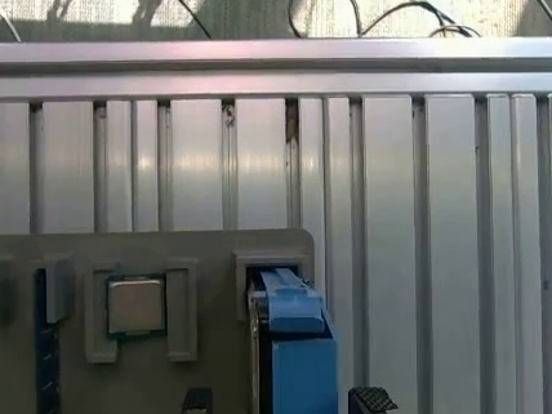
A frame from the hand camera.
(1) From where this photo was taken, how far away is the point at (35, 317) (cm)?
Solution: About 27.5 centimeters
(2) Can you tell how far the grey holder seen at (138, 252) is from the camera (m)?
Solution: About 0.304 meters
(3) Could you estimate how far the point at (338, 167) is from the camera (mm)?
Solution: About 324 millimeters
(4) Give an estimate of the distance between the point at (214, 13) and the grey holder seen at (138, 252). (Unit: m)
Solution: About 0.986 meters
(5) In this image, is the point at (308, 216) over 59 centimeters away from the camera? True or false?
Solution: False
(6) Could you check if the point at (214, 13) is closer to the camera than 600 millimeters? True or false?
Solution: False
